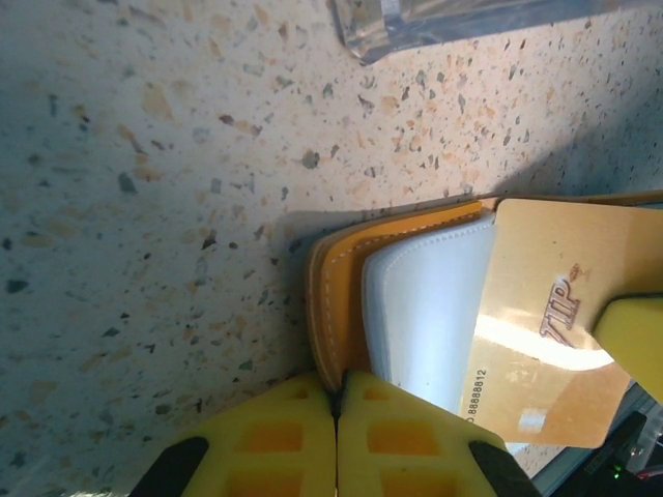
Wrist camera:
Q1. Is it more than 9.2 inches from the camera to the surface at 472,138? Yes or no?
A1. No

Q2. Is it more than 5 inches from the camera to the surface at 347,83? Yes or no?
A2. No

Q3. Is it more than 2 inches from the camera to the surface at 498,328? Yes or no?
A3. Yes

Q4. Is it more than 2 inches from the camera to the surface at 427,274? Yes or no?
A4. Yes

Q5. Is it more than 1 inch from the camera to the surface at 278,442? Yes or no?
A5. Yes

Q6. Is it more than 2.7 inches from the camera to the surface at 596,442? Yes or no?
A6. Yes

